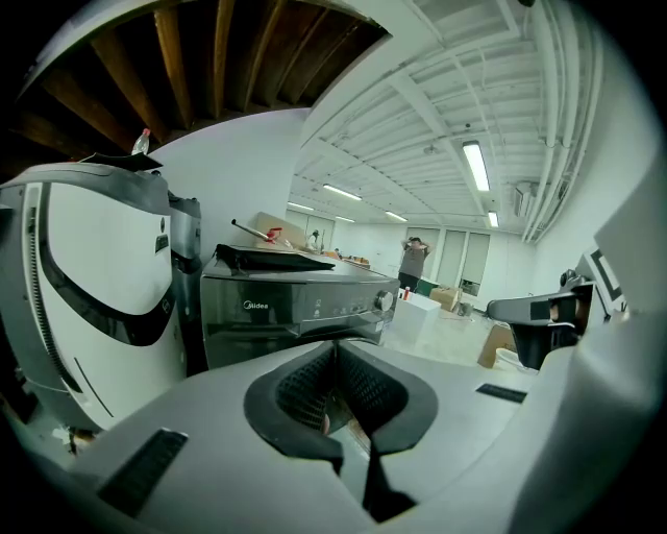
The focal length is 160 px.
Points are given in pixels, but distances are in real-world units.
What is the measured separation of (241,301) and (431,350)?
9.604ft

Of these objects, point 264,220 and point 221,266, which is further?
point 264,220

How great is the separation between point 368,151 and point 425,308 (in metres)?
3.053

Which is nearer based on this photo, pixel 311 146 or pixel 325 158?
pixel 311 146

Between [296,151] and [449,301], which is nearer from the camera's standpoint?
[296,151]

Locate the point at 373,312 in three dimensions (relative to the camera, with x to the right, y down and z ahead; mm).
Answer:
(139, 159, 524)

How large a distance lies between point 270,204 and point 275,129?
3.033ft

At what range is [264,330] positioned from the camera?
0.319 m

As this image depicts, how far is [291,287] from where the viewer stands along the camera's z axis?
33.2 centimetres

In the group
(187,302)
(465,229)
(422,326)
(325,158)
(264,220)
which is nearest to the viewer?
(187,302)

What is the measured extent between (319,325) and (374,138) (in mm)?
2992

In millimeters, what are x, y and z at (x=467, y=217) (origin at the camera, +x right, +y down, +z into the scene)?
(4573, -1664, 4316)

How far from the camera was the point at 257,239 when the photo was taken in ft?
3.808

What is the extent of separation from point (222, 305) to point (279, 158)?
2022 mm

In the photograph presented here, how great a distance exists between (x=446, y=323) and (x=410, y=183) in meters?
3.692

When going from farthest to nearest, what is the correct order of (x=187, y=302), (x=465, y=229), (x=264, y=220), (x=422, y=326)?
(x=465, y=229) → (x=422, y=326) → (x=264, y=220) → (x=187, y=302)

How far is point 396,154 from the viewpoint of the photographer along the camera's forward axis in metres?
2.510

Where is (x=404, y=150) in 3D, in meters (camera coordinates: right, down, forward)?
(1.278, -2.065, 2.313)

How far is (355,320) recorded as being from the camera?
47.8cm

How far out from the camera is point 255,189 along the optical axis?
1.589m

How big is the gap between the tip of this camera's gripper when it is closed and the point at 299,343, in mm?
317

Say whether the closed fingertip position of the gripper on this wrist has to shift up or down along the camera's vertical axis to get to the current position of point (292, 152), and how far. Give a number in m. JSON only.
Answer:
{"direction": "up", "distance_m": 1.515}

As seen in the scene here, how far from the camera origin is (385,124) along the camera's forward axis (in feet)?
5.856

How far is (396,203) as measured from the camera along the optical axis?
17.255 feet

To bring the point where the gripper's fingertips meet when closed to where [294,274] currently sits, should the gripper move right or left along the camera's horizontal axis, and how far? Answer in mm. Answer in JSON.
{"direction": "left", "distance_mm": 101}

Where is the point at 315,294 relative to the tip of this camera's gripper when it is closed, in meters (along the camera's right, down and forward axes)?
(-0.051, 0.014, 0.260)

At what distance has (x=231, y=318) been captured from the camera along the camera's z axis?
277 millimetres
